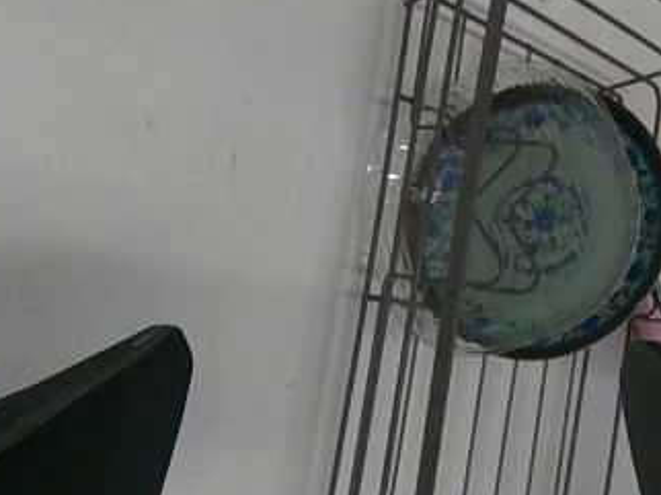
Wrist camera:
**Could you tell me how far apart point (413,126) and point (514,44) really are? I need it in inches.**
5.2 in.

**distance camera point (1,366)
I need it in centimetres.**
34.3 cm.

